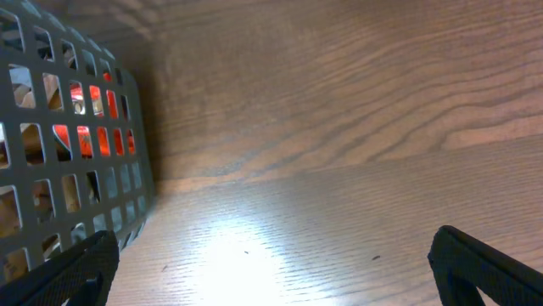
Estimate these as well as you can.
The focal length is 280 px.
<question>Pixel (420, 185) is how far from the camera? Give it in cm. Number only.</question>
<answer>29.8</answer>
